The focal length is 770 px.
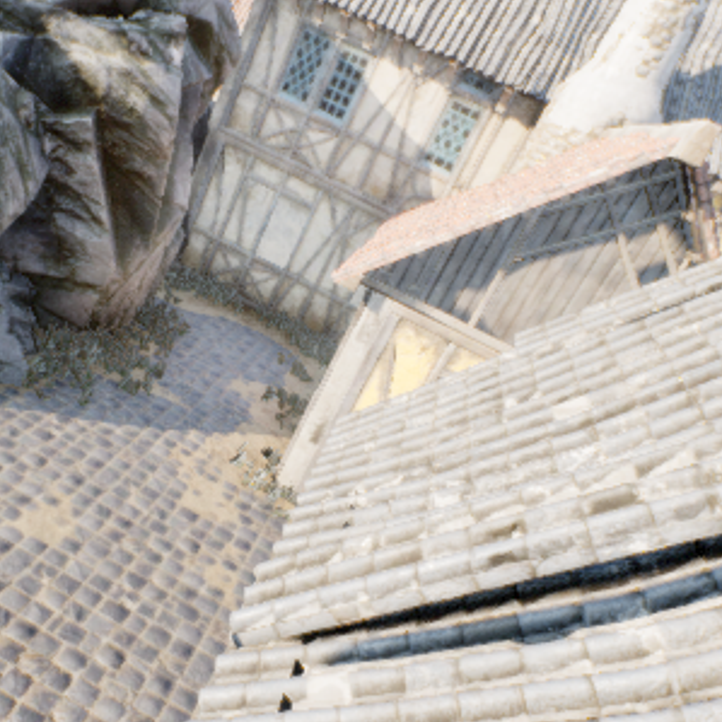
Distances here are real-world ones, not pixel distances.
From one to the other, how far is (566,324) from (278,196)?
11.3 m

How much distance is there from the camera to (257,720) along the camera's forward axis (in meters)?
2.49

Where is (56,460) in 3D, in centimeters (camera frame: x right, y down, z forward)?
(-353, 115, 845)

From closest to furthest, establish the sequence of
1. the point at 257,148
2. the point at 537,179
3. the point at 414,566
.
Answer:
1. the point at 414,566
2. the point at 537,179
3. the point at 257,148

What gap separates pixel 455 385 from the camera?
5.09 metres

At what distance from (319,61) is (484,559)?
13.6m

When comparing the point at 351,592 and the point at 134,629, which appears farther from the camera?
the point at 134,629

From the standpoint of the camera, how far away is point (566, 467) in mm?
3657

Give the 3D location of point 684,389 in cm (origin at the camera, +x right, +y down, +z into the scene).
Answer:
(145, 15, 383)

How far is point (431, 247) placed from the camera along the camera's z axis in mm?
9056

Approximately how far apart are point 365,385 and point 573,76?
7310 mm

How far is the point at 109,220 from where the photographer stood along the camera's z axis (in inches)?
421

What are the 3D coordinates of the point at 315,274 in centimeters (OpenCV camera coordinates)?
(-103, -173, 1590)

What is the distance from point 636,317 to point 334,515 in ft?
7.13

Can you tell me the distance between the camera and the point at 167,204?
39.2 feet

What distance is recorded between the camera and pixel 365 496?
13.3ft

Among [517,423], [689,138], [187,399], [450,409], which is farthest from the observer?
[187,399]

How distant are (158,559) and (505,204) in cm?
535

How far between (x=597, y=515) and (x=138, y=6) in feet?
33.6

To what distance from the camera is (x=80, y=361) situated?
1046 centimetres

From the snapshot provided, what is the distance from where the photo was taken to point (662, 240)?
874cm

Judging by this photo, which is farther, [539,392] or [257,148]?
[257,148]

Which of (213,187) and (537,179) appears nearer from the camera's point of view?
(537,179)
